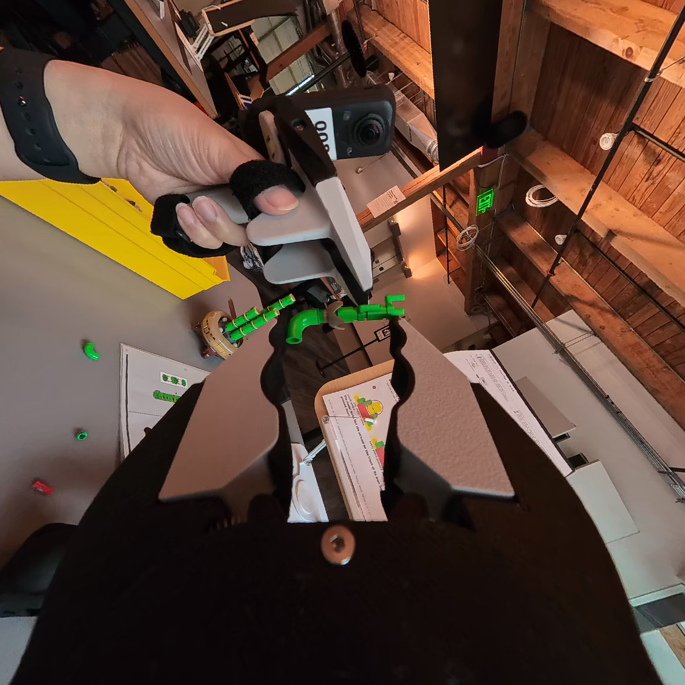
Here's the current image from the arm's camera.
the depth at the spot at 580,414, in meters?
Roughly 3.814 m.
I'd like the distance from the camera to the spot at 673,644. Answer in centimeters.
The depth is 271.5 cm.
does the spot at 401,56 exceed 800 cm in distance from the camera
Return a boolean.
False
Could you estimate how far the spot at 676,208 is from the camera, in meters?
The depth is 2.338 m.
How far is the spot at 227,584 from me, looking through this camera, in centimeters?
That's 4.6 cm.
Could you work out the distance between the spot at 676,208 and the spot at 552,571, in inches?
I get 144.4 in.
